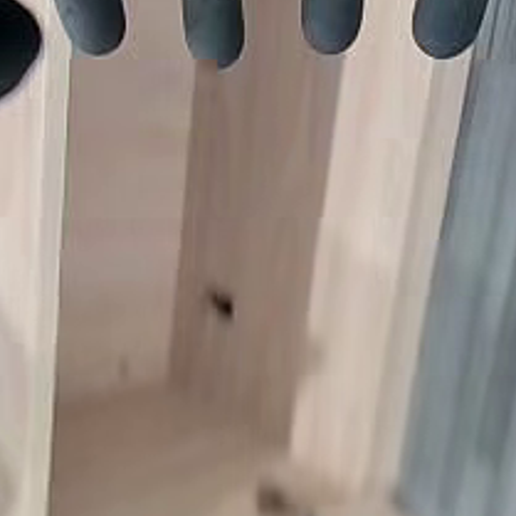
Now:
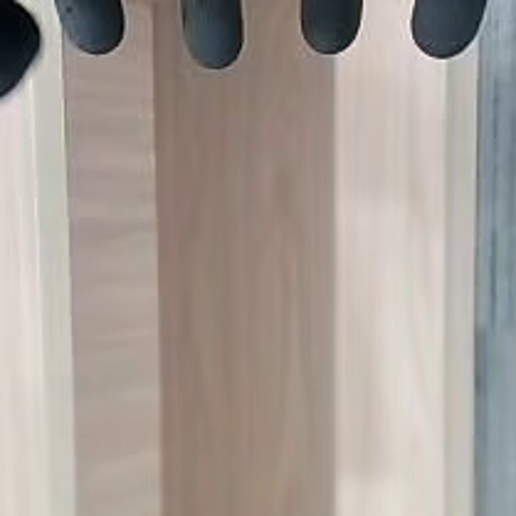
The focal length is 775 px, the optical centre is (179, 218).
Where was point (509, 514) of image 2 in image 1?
[470, 226]
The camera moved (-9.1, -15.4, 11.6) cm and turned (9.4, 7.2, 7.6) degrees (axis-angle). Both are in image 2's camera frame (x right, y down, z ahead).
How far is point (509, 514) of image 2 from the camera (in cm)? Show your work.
In image 1: (470, 226)
Lens distortion: small
Without the rotation = (470, 226) rotated by (-9.4, -7.2, -7.6) degrees = (373, 320)
Disparity in y = 320 - 514 = -194 px
Pixels from centre = 320 - 218 = 102 px
Depth = (focal length * move down - pixels from centre * move ahead) / disparity = (775 * (-15.4) - 102 * 11.6) / (-194) = (-11935 - 1183.2) / (-194) = -13118.2 / (-194) = 67.6 cm
